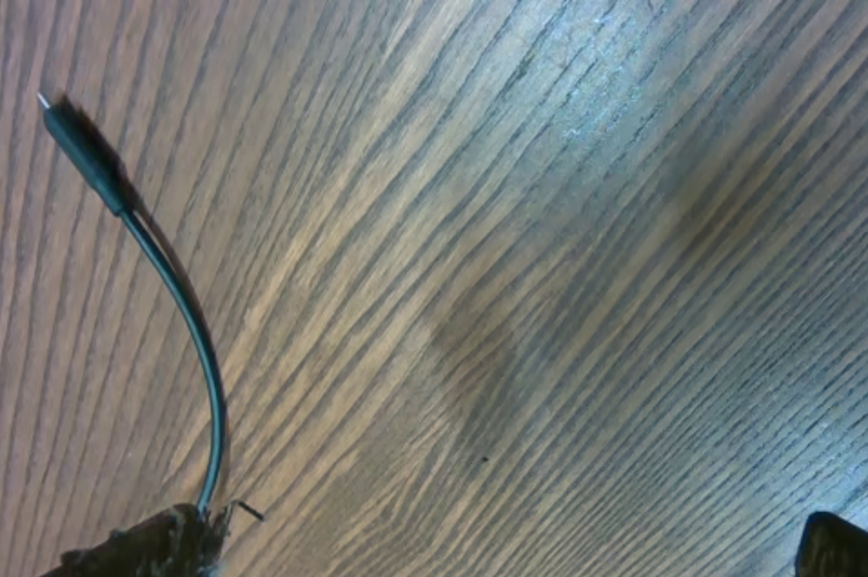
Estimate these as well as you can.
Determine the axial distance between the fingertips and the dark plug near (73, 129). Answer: Close to 4.6 inches.
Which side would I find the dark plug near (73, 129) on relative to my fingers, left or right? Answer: Hmm, left.
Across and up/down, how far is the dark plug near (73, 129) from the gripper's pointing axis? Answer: Shift 5.4 inches to the left and 2.0 inches up.
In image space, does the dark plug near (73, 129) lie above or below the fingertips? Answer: In the frame, the dark plug near (73, 129) is above the fingertips.
